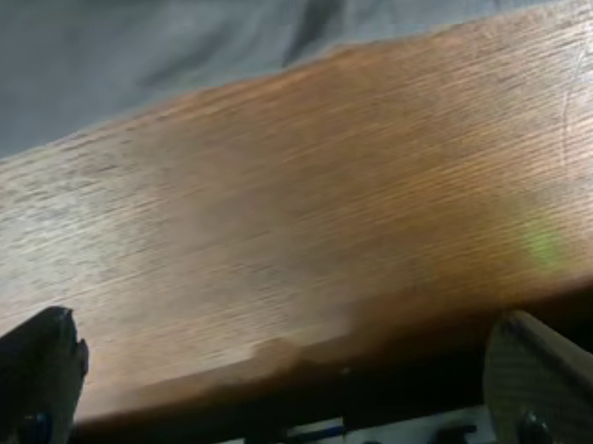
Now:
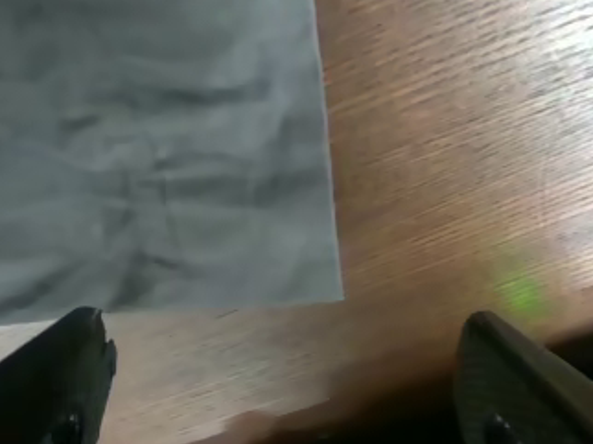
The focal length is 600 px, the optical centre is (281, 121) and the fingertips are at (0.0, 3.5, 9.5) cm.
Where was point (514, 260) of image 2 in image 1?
[535, 198]
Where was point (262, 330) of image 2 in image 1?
[290, 255]
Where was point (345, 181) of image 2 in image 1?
[377, 101]
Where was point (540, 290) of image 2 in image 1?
[559, 232]
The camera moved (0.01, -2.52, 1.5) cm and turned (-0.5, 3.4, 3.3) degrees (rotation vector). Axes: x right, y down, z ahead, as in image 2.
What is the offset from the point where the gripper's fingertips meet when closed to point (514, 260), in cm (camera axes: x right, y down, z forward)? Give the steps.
In image 1: (535, 198)
Lens distortion: small
With the camera's turn undone = (535, 198) rotated by (0.5, -3.4, -3.3) degrees = (498, 178)
Parallax in y = 178 − 260 = -82 px
Pixels from centre = 178 − 121 = 57 px
Depth = (focal length × move down − pixels from centre × move ahead) / parallax = (600 × (-2.52) − 57 × 1.5) / (-82) = (-1512 − 85.5) / (-82) = -1597.5 / (-82) = 19.5 cm
Right of the camera = (x − centre x) × depth / focal length = (514 − 281) × 19.5 / 600 = 7.6 cm
Down from the camera = (y − centre y) × depth / focal length = (260 − 121) × 19.5 / 600 = 4.5 cm
Offset = (right, down, depth) − fingertips = (7.6, 4.5, 19.5) − (0.0, 3.5, 9.5) = (7.6, 1.0, 10.0) cm
Would the fingertips close on that exact spot? no
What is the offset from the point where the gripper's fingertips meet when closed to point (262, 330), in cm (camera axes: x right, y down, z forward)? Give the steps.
In image 1: (290, 255)
Lens distortion: small
With the camera's turn undone = (290, 255) rotated by (0.5, -3.4, -3.3) degrees = (262, 250)
Parallax in y = 250 − 330 = -80 px
Pixels from centre = 250 − 121 = 129 px
Depth = (focal length × move down − pixels from centre × move ahead) / parallax = (600 × (-2.52) − 129 × 1.5) / (-80) = (-1512 − 193.5) / (-80) = -1705.5 / (-80) = 21.3 cm
Right of the camera = (x − centre x) × depth / focal length = (262 − 281) × 21.3 / 600 = -0.7 cm
Down from the camera = (y − centre y) × depth / focal length = (330 − 121) × 21.3 / 600 = 7.4 cm
Offset = (right, down, depth) − fingertips = (-0.7, 7.4, 21.3) − (0.0, 3.5, 9.5) = (-0.7, 3.9, 11.8) cm
Would the fingertips close on that exact spot? no
